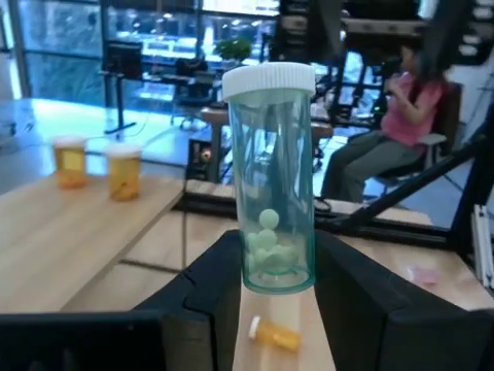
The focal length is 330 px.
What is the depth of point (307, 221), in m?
0.10
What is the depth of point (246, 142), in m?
0.10
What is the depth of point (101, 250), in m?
0.32
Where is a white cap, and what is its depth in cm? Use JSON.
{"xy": [274, 75], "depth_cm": 9.3}
